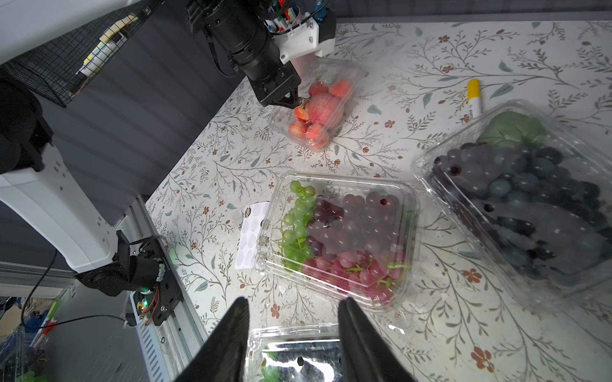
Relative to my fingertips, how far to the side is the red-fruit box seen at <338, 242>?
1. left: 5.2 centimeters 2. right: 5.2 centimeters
2. right: 5.2 centimeters

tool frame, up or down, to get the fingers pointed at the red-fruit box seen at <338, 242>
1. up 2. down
2. down

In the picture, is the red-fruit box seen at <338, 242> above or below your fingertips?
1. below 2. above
2. above

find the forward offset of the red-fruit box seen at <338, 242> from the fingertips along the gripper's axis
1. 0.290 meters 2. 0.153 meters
2. 0.153 meters

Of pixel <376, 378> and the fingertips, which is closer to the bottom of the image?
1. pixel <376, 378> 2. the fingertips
1. pixel <376, 378>

